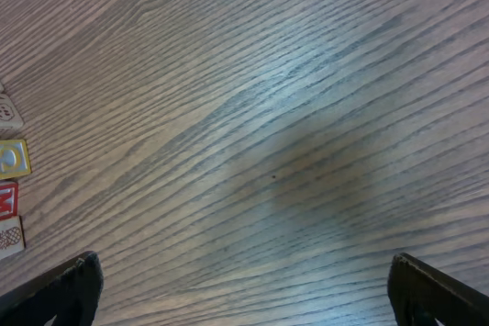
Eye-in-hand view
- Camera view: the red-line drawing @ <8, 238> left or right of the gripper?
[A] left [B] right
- [A] left
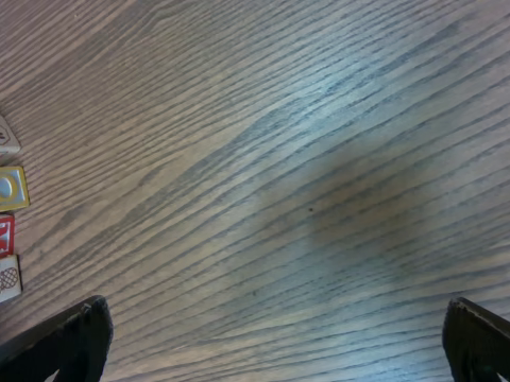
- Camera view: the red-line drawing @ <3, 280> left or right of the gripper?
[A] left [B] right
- [A] left
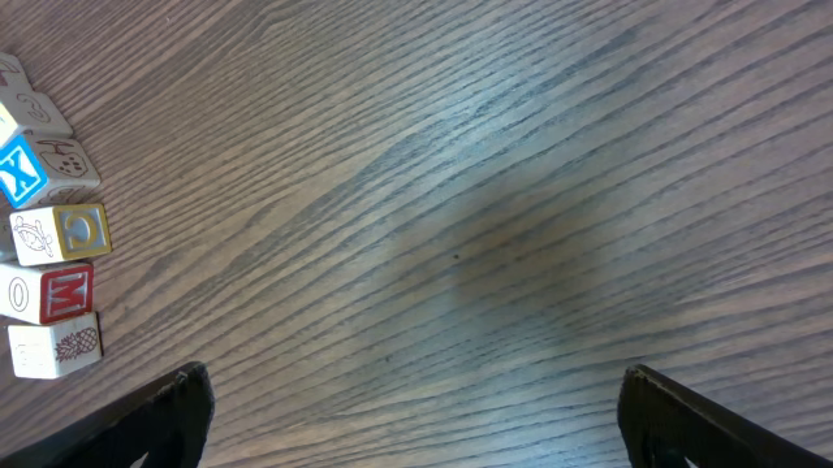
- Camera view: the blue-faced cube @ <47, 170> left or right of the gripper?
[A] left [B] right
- [A] left
